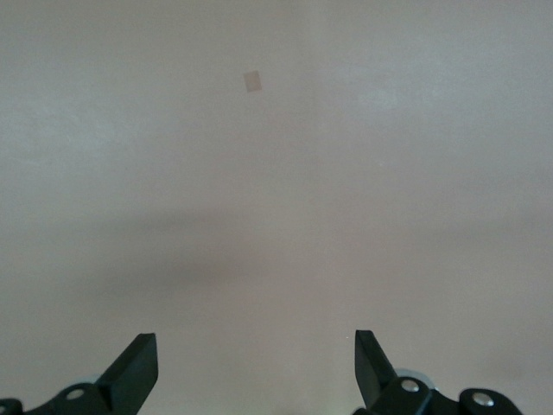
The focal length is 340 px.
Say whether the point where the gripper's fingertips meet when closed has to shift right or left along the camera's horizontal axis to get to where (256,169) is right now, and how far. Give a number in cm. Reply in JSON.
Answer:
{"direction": "left", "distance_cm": 2.7}

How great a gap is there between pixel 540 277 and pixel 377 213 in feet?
1.035

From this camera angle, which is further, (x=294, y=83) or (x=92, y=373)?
(x=92, y=373)

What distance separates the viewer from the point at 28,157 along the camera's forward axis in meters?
0.542

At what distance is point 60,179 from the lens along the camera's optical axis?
550 millimetres

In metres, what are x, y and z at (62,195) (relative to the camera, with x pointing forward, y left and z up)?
(0.556, 0.363, 0.026)

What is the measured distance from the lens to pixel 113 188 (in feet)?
1.813

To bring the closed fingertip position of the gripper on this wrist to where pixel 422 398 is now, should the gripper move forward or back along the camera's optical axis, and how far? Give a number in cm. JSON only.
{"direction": "back", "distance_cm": 6.5}

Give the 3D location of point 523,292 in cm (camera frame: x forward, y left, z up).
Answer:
(58.6, -43.1, -14.4)

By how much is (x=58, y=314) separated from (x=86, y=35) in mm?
479

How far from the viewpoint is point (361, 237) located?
1.859 feet

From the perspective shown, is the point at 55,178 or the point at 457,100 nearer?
the point at 457,100

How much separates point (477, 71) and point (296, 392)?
63.5 cm

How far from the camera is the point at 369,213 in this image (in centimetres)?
55.8

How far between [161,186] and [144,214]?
0.190 feet

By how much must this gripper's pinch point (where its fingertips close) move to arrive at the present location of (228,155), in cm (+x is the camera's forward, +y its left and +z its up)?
(37.4, 7.1, 15.2)

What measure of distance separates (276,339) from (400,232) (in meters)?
0.293

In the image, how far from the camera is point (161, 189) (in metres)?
0.553

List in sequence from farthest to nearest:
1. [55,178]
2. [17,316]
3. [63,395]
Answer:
[17,316] → [55,178] → [63,395]

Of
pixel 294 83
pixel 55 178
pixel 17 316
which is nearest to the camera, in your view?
pixel 294 83

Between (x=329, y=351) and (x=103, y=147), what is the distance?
530 mm

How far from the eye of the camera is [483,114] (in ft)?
1.703

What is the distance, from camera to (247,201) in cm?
55.5

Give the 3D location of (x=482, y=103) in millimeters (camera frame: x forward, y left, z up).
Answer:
(516, -316, 168)

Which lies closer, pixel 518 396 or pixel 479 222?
pixel 479 222

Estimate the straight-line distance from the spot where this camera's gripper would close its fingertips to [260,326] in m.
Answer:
0.467

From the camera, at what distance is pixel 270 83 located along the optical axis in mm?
513
